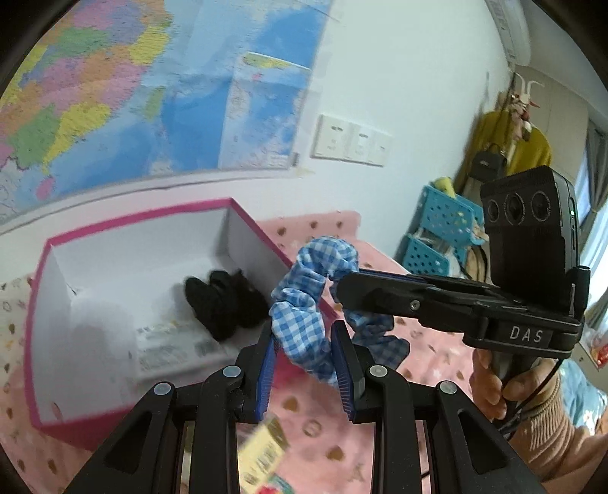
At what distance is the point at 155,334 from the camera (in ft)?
0.712

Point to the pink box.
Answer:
(38,380)

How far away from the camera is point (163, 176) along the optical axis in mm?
259

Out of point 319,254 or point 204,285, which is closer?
point 319,254

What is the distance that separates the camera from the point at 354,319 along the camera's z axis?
124 mm

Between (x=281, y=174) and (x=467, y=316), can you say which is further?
(x=281, y=174)

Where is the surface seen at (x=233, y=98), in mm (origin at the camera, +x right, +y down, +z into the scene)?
(-97, -226, 249)

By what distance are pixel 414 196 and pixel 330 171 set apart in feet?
1.464

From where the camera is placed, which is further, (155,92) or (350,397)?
(155,92)

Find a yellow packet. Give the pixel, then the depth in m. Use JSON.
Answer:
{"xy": [262, 456], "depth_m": 0.137}

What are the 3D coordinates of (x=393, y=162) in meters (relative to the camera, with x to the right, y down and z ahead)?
(0.234, -0.272, 0.546)

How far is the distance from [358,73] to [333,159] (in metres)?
0.191

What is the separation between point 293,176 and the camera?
400 mm

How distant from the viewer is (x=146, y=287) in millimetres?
275

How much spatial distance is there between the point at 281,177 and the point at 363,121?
0.705 feet

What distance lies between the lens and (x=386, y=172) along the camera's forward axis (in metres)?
0.556

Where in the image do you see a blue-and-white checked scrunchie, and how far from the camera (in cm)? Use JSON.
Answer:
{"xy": [304, 300], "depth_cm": 11.7}

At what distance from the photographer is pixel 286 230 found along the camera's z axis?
434mm

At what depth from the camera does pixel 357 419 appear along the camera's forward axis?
6.3cm

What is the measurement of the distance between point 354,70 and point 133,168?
400 mm
